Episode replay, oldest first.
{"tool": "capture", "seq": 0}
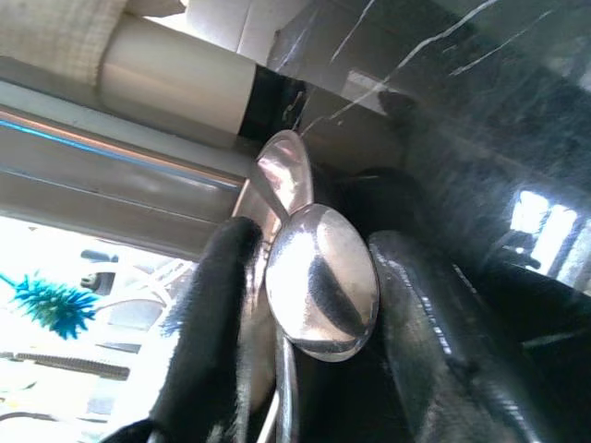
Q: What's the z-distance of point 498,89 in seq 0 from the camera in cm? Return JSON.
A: {"answer_cm": 10.1}
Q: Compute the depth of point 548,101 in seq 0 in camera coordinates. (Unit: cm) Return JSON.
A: {"answer_cm": 8.7}
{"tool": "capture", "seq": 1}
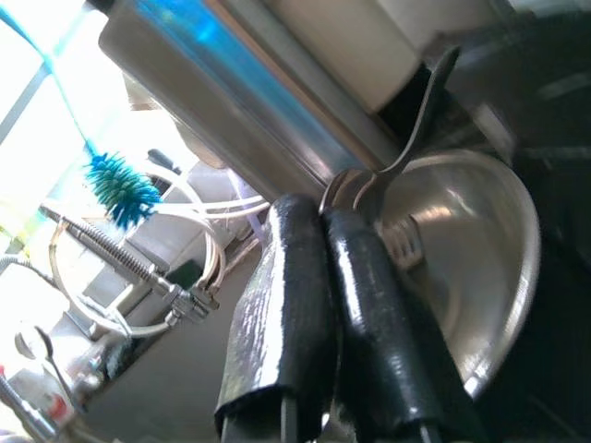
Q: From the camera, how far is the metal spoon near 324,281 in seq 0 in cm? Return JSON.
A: {"answer_cm": 9.8}
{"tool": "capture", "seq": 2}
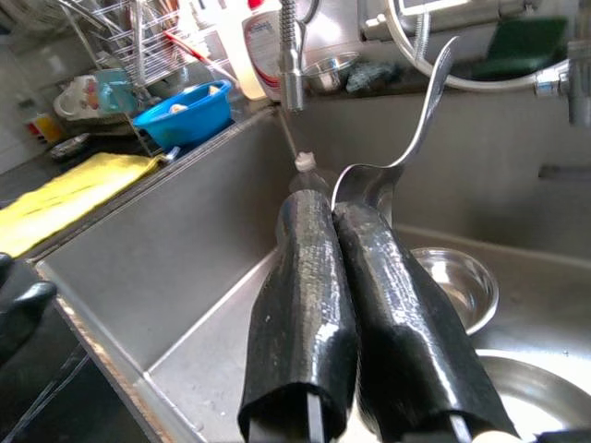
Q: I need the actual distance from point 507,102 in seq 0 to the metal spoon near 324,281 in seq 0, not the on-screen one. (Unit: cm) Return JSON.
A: {"answer_cm": 6.7}
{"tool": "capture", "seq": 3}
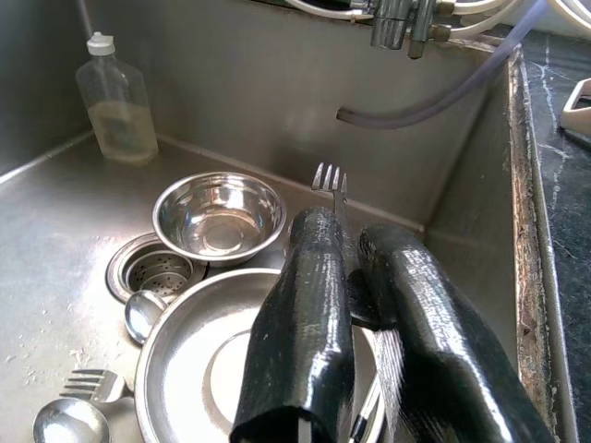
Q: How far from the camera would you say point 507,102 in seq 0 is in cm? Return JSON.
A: {"answer_cm": 9.7}
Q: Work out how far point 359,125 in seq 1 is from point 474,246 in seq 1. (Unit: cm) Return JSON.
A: {"answer_cm": 12.5}
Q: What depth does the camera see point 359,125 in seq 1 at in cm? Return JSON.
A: {"answer_cm": 28.4}
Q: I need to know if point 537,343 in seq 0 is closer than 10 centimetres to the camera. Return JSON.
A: {"answer": true}
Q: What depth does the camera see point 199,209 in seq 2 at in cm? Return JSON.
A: {"answer_cm": 54.8}
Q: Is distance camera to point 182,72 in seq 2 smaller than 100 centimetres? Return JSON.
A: {"answer": true}
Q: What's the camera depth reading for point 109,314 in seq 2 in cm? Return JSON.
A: {"answer_cm": 48.2}
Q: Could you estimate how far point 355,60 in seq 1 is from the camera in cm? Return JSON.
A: {"answer_cm": 30.1}
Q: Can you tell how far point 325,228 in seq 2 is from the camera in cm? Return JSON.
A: {"answer_cm": 7.4}
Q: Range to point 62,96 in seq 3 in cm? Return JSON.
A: {"answer_cm": 50.9}
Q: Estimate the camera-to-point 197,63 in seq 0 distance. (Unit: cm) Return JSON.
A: {"answer_cm": 33.8}
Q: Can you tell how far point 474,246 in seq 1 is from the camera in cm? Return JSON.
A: {"answer_cm": 21.0}
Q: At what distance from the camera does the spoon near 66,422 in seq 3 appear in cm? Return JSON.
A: {"answer_cm": 27.9}
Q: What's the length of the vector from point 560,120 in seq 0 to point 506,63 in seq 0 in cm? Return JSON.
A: {"answer_cm": 2.6}
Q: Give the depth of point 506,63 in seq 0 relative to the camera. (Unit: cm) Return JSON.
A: {"answer_cm": 10.0}
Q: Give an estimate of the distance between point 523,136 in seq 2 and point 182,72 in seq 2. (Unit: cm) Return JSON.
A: {"answer_cm": 59.2}
